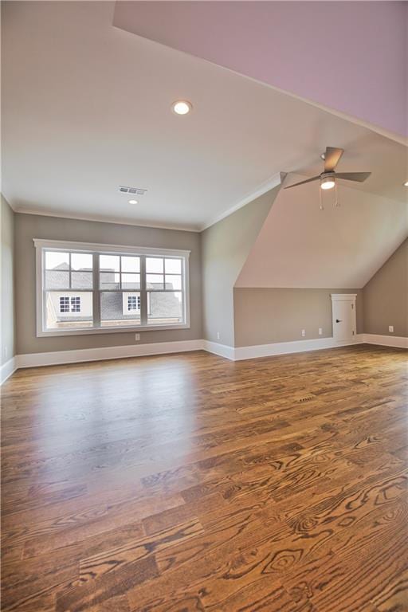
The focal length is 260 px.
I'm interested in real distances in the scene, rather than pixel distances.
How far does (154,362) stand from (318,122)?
4224mm

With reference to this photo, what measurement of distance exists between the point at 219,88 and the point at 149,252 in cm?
381

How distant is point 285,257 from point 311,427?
10.8 ft

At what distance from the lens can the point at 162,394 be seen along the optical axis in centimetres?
319

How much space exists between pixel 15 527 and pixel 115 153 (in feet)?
10.9

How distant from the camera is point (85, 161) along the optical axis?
3.16m

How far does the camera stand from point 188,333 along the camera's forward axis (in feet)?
19.5

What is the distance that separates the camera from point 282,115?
7.82 feet

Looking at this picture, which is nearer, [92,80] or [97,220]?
[92,80]

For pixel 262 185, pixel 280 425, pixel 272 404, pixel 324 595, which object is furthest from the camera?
pixel 262 185

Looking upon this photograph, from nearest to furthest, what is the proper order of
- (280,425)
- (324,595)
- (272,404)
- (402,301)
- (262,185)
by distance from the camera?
(324,595) < (280,425) < (272,404) < (262,185) < (402,301)

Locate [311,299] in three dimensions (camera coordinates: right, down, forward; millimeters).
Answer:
(2423, -153, 5855)

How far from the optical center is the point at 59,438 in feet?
7.16

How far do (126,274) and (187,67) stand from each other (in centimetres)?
406

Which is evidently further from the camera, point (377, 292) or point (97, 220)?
point (377, 292)

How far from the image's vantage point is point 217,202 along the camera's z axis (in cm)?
448

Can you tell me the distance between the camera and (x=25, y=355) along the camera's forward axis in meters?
4.59

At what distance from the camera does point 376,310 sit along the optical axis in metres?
6.39

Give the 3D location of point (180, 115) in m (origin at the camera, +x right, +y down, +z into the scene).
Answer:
(-0.22, -1.76, 2.38)

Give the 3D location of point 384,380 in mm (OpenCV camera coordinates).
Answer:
(2455, 1013, 3523)

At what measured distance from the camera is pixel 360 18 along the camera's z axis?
1.73 metres

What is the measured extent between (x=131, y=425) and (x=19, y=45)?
2960 millimetres

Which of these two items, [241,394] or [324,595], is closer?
[324,595]
